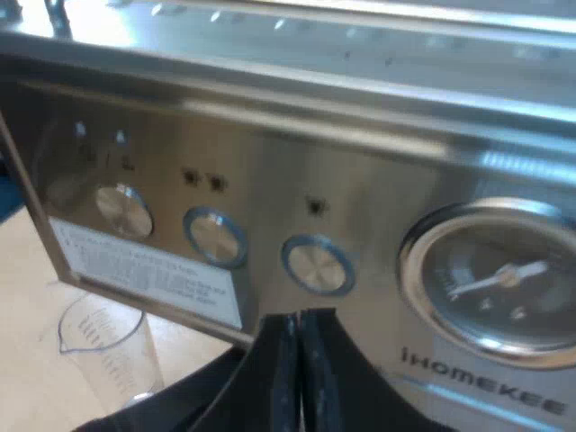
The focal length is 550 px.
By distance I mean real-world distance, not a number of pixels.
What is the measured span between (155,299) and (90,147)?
0.06 meters

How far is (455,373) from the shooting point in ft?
0.46

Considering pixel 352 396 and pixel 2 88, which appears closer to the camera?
pixel 352 396

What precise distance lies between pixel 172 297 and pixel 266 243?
0.05 meters

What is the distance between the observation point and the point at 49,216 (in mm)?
180

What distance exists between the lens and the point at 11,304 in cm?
50.6

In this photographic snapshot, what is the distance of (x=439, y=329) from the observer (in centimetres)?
13.4

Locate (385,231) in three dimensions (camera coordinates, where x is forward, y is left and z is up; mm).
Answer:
(123, -20, -1)

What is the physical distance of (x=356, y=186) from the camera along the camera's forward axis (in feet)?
0.39

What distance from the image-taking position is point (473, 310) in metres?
0.13

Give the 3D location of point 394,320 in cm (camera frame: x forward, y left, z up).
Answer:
(13.9, -2.5, -2.4)

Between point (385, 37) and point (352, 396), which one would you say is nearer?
point (352, 396)

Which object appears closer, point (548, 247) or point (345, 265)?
point (548, 247)

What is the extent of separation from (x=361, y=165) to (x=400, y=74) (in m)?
0.02

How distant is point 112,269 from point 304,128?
9.8 centimetres

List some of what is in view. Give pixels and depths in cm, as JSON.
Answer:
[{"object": "bench", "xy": [27, 270], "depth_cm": 54.0}, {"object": "round button", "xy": [317, 266], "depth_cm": 13.9}]

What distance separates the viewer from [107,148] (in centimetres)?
14.7

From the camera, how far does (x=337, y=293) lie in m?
0.14
